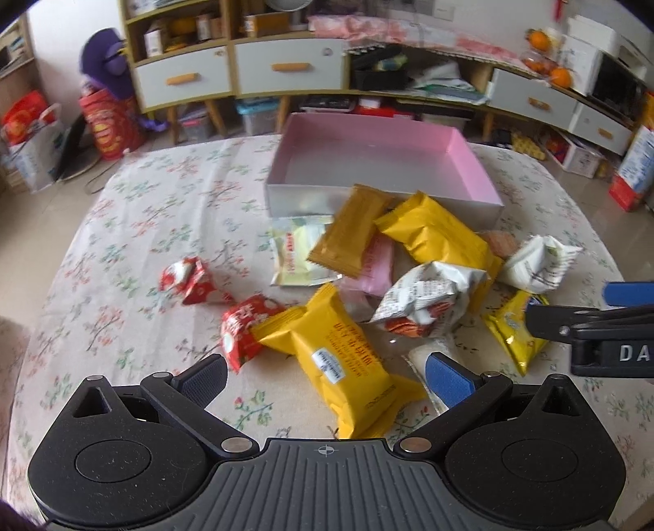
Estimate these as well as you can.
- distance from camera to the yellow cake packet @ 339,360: 0.189 m
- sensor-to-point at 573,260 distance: 0.219 m
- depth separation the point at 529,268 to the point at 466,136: 0.900 m
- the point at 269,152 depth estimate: 0.422 m
